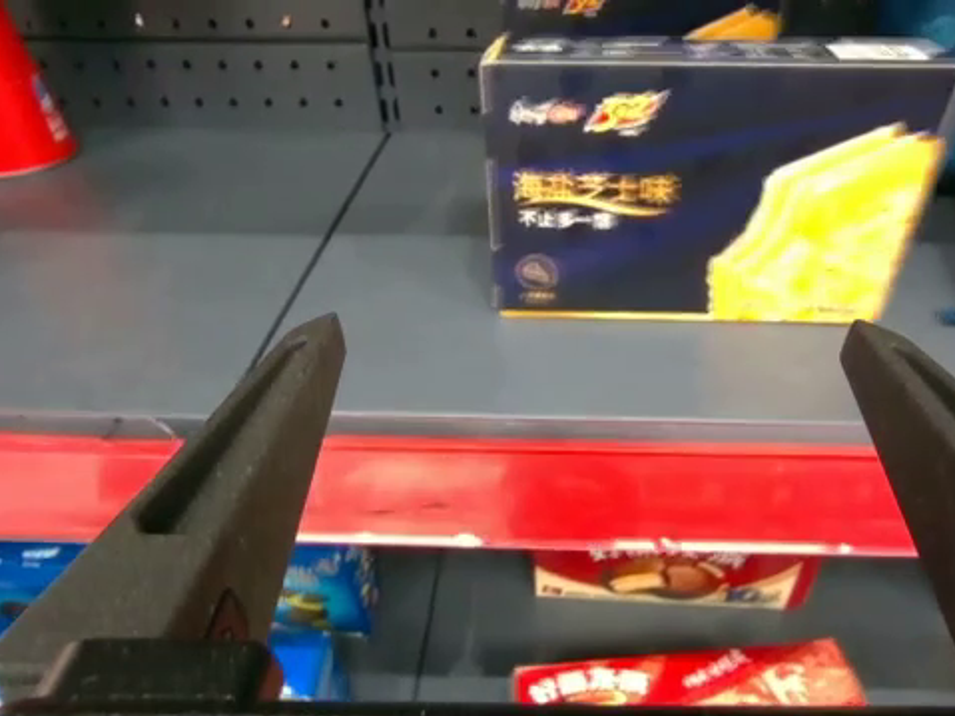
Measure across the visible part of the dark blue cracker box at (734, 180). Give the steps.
True size ≈ 16.6 cm
Endpoints: (489, 180), (934, 180)
Size in pixels = 934 - 489 = 445 px
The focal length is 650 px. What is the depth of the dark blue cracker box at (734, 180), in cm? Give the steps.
Depth = focal length · true size / size in pixels = 650 · 16.6 / 445 = 24.2 cm
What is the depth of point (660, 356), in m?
0.266
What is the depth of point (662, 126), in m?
0.231
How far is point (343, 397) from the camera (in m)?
0.246
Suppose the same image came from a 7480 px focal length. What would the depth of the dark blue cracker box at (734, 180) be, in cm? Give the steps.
Depth = focal length · true size / size in pixels = 7480 · 16.6 / 445 = 279.0 cm
